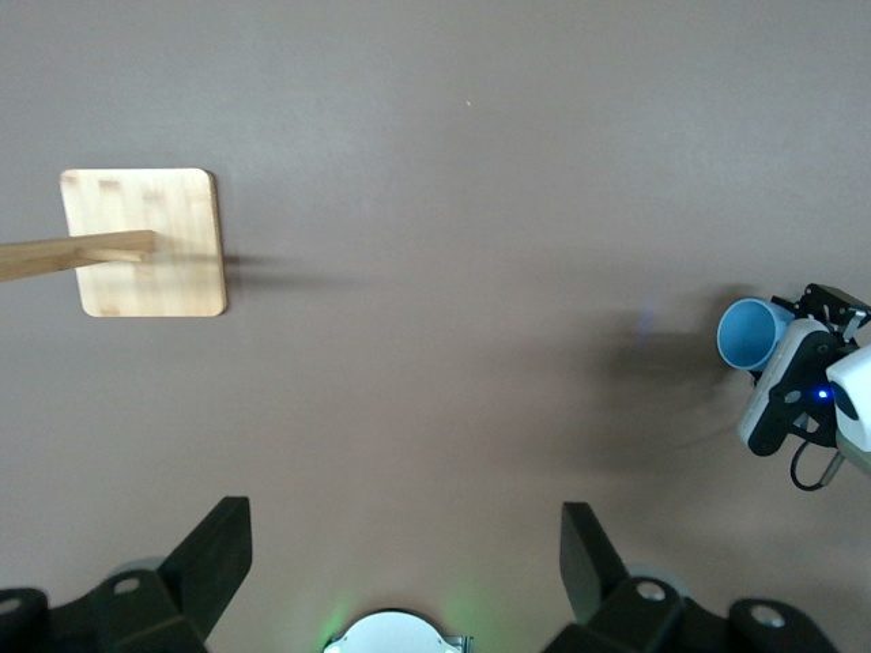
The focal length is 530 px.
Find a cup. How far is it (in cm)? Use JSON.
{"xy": [753, 333], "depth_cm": 50.9}
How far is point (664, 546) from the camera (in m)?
0.67
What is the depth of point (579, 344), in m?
0.61
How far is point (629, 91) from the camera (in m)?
0.54
